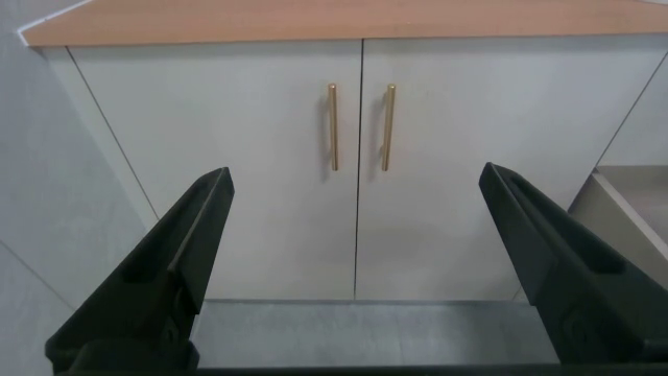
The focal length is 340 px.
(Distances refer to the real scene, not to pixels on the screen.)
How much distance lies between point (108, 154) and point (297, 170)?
308mm

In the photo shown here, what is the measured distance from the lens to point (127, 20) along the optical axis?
1.409 feet

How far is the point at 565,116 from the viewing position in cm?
49.4

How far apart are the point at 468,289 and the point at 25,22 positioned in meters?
0.939

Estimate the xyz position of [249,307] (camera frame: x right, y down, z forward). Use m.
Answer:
(-0.233, 0.331, 0.972)

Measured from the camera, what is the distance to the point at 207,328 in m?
0.930

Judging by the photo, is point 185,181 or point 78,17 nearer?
point 78,17

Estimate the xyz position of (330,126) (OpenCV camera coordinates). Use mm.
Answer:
(-2, -90, 473)

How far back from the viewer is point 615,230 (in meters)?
0.544

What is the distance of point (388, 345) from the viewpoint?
89.0 cm

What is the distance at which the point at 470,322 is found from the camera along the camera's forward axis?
0.925 meters

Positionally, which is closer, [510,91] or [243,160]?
[510,91]

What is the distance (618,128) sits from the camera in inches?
20.08

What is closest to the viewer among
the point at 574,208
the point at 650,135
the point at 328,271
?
the point at 650,135

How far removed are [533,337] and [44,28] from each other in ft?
3.837

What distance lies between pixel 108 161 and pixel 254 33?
34.3 cm

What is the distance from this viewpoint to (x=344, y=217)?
0.649 meters
